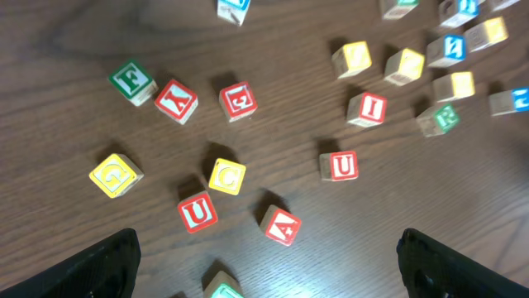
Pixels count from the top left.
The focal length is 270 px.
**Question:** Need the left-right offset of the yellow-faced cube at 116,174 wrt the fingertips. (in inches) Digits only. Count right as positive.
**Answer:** -5.3

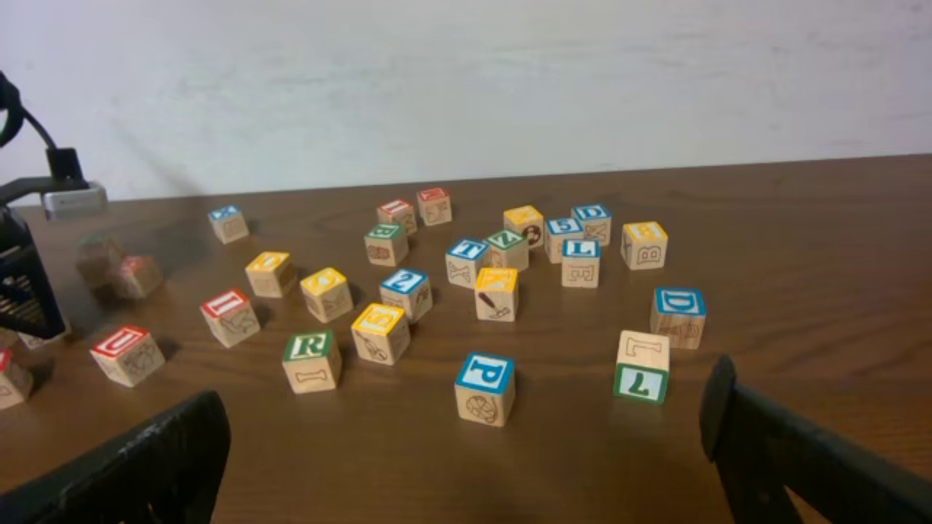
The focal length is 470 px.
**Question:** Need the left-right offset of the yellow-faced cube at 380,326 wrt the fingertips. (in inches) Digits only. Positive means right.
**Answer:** -2.3

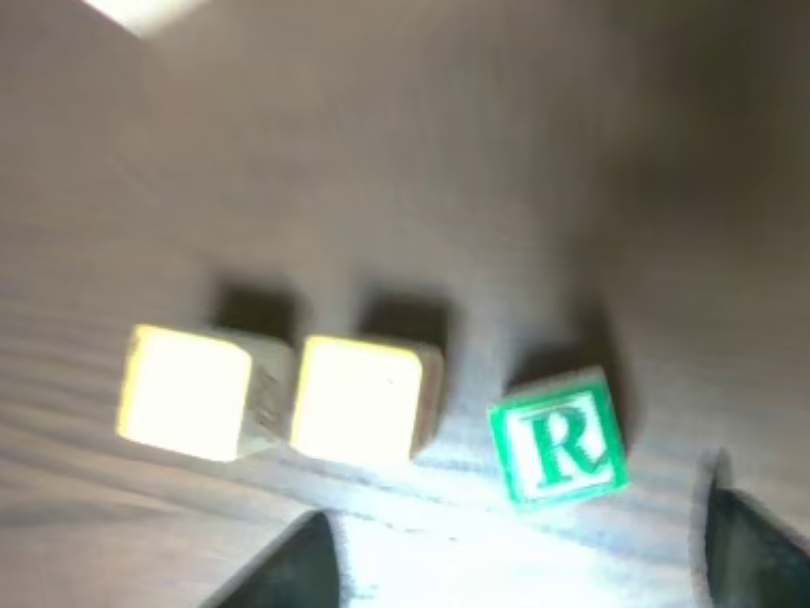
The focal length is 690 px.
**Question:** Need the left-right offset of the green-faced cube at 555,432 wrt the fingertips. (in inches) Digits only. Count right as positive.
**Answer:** +0.4

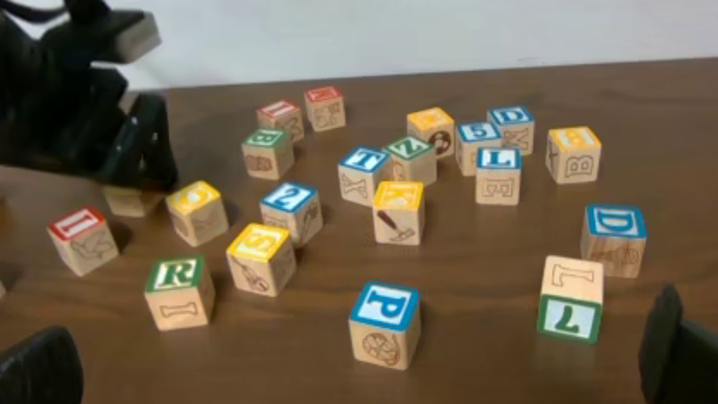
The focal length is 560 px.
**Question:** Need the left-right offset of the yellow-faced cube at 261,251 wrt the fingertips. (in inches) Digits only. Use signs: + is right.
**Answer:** -2.3

